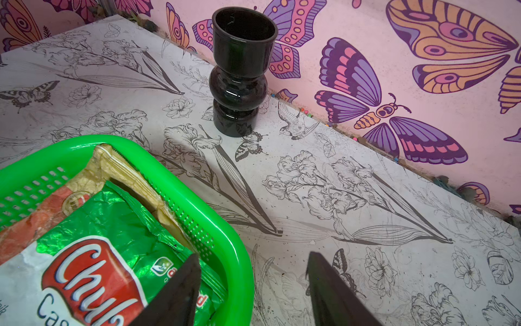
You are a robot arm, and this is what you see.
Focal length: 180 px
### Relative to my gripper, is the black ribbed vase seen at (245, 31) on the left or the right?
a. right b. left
b.

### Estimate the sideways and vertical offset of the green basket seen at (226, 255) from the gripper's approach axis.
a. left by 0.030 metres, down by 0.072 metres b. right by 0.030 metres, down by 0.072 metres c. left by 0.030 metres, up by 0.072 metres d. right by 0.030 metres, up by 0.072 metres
a.

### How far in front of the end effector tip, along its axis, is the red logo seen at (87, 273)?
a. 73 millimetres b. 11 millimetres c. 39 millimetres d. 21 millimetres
c.

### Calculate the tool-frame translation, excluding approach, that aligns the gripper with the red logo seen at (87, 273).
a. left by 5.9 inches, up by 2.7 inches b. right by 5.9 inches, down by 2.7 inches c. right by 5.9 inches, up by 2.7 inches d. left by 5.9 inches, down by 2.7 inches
d.

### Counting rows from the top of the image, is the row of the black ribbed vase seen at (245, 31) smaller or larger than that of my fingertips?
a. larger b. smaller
b.

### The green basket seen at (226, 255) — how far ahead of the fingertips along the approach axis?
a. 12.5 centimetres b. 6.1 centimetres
b.

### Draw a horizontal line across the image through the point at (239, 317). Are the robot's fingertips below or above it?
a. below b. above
b.

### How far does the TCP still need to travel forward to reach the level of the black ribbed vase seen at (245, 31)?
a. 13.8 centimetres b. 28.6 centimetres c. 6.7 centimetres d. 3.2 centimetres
b.

